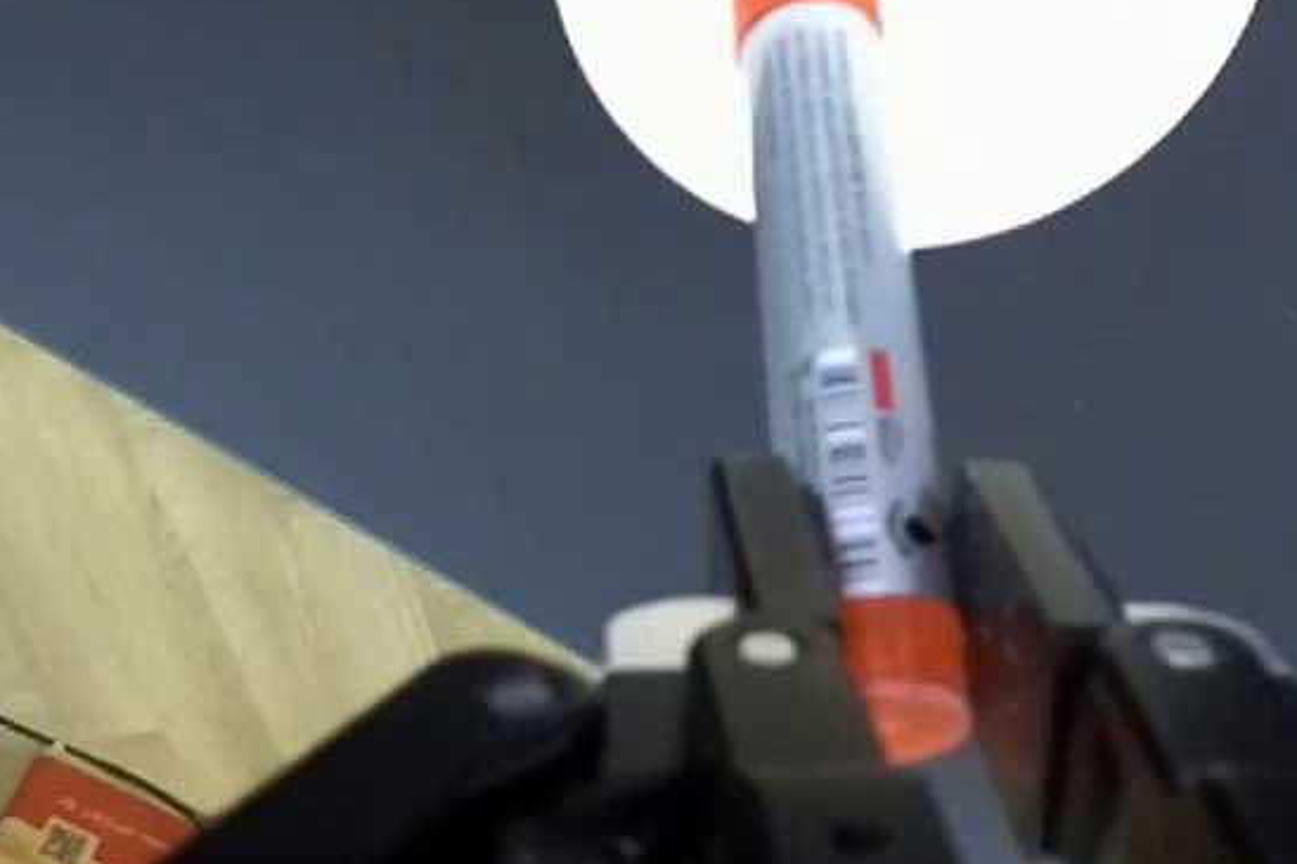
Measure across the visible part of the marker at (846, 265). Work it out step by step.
Real span ~ 1.6 cm
Endpoints: (758, 278), (906, 258)
Span in pixels = sqrt((906 - 758)**2 + (278 - 258)**2) = 149 px
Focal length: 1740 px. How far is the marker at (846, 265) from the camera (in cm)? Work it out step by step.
Depth = focal length * real span / span in pixels = 1740 * 1.6 / 149 = 18.7 cm
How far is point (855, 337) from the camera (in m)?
0.18
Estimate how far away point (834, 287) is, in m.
0.18
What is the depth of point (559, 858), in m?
0.12
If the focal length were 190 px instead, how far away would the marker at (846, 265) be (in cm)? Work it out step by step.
Depth = focal length * real span / span in pixels = 190 * 1.6 / 149 = 2.0 cm
